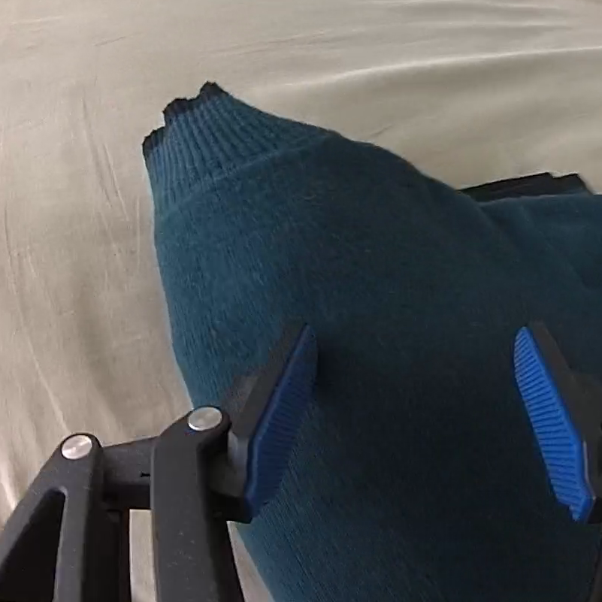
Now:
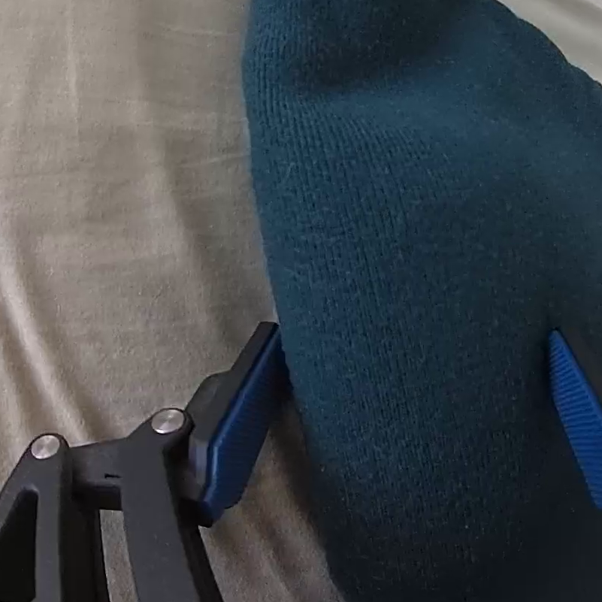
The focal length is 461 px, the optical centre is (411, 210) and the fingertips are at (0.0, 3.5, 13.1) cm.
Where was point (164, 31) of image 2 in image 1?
[105, 352]
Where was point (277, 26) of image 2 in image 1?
[182, 302]
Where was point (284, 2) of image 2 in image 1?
[179, 278]
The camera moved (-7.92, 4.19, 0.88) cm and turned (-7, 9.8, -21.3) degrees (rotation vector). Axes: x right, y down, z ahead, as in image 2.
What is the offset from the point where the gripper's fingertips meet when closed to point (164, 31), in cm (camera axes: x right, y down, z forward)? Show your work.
Same point in image 1: (105, 352)
Lens distortion: too large to triangulate
Depth by eye ≈ 11.6 cm
Right of the camera ≈ -7.4 cm
Down from the camera ≈ -5.3 cm
Offset = (right, down, depth) - fingertips = (-7.4, -5.3, 11.6) - (0.0, 3.5, 13.1) = (-7.4, -8.8, -1.5) cm
Between the fingers? no
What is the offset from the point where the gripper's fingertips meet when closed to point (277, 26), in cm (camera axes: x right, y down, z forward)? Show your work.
Same point in image 1: (182, 302)
Lens distortion: too large to triangulate
Depth by eye ≈ 12.1 cm
Right of the camera ≈ -3.8 cm
Down from the camera ≈ -5.3 cm
Offset = (right, down, depth) - fingertips = (-3.8, -5.3, 12.1) - (0.0, 3.5, 13.1) = (-3.8, -8.8, -1.0) cm
Between the fingers? no
